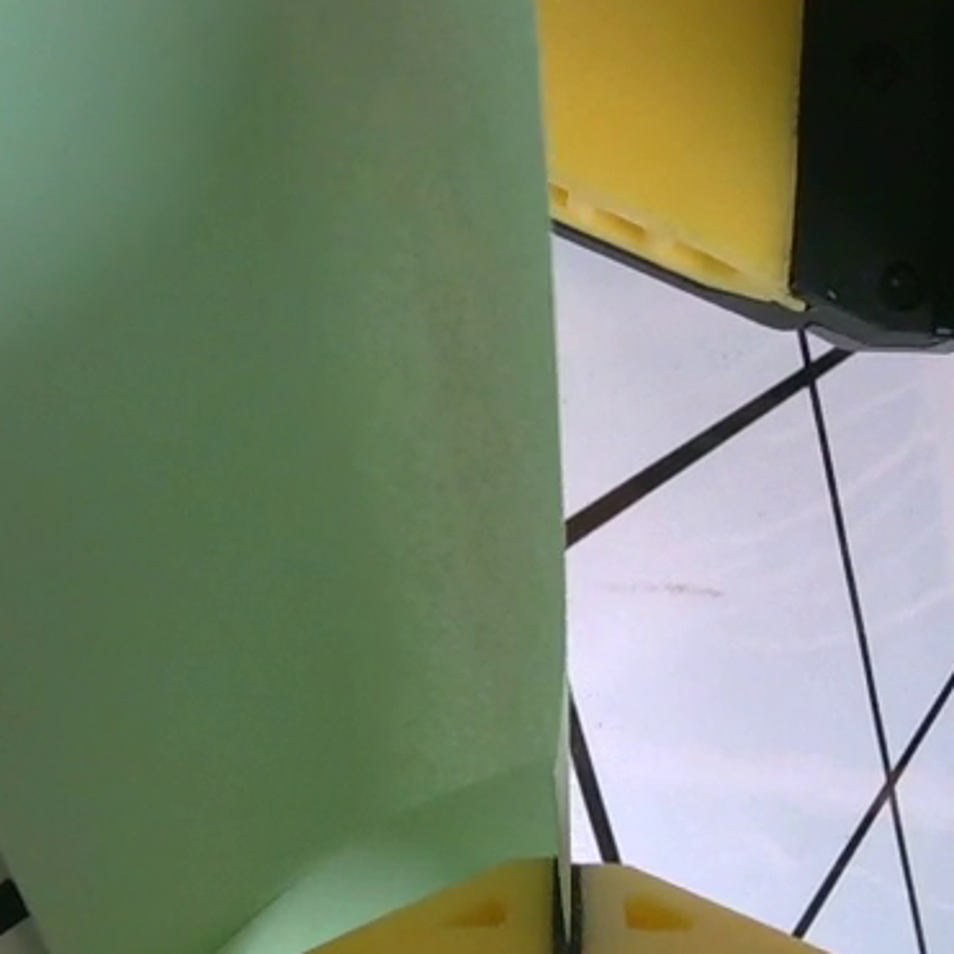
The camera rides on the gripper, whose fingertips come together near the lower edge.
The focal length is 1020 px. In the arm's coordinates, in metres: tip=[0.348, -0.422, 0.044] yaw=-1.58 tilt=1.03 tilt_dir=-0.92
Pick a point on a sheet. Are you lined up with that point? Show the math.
Sheet: pixel (196, 410)
Spot straight below the gripper: (356, 869)
Offset right in the picture: about -0.022 m
Offset up in the picture: about 0.047 m
Picture right, in the arm's axes = (cos(yaw), sin(yaw)) = (cos(-1.58), sin(-1.58)) = (-0.009, -1.000)
Picture up, in the arm's axes = (-sin(yaw), cos(yaw)) = (1.000, -0.009)
Move = offset right * picture right + offset up * picture up = -0.022 * (-0.009, -1.000) + 0.047 * (1.000, -0.009) = (0.047, 0.022) m
Goal = tip + move = (0.348, -0.422) + (0.047, 0.022) = (0.395, -0.400) m
Length of the move = sqrt(0.047^2 + 0.022^2) = 0.052 m
Lined up (within 0.02 m)? 0.052 >= 0.02, so no
